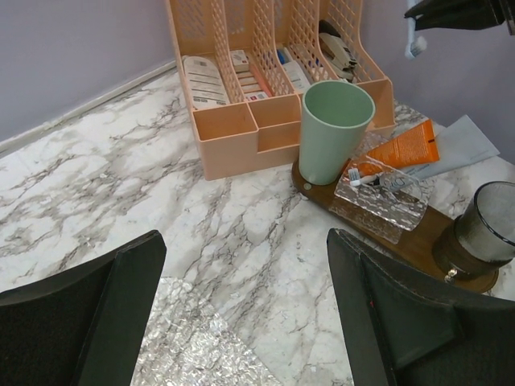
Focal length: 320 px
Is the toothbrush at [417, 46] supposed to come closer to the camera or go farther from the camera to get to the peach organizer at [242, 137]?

farther

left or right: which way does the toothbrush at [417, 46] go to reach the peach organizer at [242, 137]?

left

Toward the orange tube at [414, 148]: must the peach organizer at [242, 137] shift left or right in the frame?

right

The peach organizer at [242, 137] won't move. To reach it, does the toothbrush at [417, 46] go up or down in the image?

down

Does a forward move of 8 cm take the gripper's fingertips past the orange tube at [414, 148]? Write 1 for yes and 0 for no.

0

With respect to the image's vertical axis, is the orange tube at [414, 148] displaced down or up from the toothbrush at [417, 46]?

down

